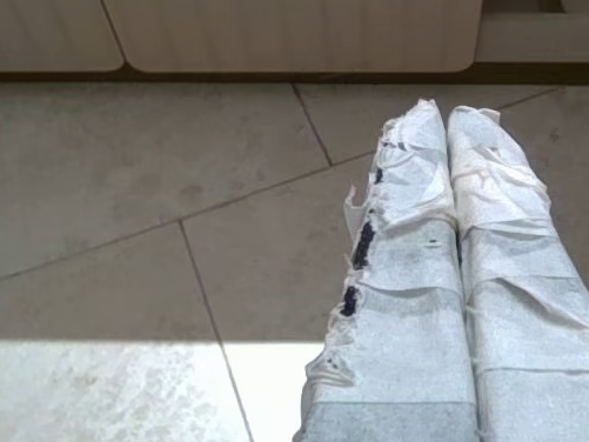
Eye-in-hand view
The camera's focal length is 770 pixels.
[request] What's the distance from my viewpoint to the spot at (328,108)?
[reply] Approx. 976 millimeters.
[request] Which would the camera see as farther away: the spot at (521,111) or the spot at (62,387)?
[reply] The spot at (521,111).
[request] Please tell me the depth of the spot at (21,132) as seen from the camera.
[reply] Approx. 999 millimeters.
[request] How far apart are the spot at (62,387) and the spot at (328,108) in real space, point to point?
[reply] Approx. 447 millimeters.
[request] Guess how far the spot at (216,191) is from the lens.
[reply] Approx. 926 millimeters.
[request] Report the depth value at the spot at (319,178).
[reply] Approx. 920 millimeters.
